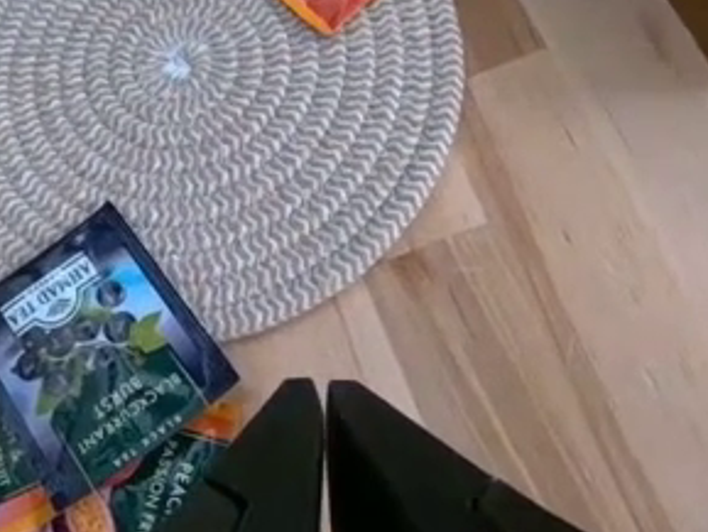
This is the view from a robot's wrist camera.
Input: In three-dimensional space, how far apart are the point at (456, 525) and the blue sachet at (91, 351)? Measure in millimetres.
Output: 192
Input: In three-dimensional space, how far apart are the point at (13, 376) and the point at (361, 300)? Measure in millimetres.
Output: 111
Input: In three-dimensional space, how far apart are the point at (260, 253) and the point at (388, 364)? Measure in millimetres.
Output: 53
Input: In three-dimensional space, how far apart are the point at (621, 484) and the point at (657, 87)? Measure in millimetres.
Output: 129
Input: Say the depth of the point at (456, 525). Measure in millimetres.
Output: 67
Input: Estimate the distance from the camera to the point at (621, 484). Measure in millimetres.
Output: 237
Input: depth from camera for the blue sachet at (91, 351)
Measure in millimetres.
Output: 237
